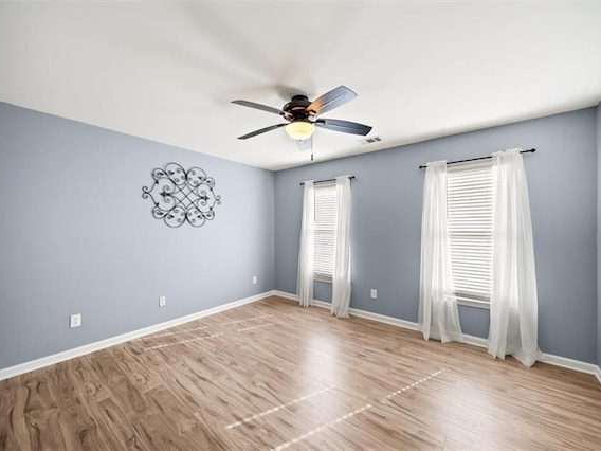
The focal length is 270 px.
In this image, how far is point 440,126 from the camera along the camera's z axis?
3227 mm

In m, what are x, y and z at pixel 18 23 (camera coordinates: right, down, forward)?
(-1.68, -1.20, 1.58)

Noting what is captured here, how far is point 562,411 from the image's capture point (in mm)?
2163

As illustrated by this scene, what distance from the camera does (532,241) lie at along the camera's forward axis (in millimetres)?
2949

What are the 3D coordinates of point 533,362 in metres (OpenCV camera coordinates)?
(2.40, 1.41, 2.85)

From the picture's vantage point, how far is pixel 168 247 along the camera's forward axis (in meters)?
3.84

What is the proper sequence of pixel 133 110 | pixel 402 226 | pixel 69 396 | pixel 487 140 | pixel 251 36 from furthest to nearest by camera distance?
1. pixel 402 226
2. pixel 487 140
3. pixel 133 110
4. pixel 69 396
5. pixel 251 36

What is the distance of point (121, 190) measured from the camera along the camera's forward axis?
334cm

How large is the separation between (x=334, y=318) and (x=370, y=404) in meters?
2.12

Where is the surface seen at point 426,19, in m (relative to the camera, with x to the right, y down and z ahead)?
(0.73, -1.19, 1.59)

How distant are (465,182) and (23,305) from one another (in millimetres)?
5018

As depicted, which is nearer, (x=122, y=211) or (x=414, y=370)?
(x=414, y=370)

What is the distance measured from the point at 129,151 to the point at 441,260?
424 centimetres

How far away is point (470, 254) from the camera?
11.1 feet

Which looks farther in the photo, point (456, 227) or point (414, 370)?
point (456, 227)

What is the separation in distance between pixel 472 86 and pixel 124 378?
406 cm

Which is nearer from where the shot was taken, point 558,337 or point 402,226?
point 558,337

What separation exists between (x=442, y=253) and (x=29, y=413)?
169 inches

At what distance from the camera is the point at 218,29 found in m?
1.65

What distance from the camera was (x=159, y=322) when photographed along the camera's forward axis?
145 inches

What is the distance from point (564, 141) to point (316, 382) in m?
3.48

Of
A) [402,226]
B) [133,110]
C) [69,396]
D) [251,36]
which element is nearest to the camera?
[251,36]

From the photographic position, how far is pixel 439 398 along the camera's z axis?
2292 millimetres
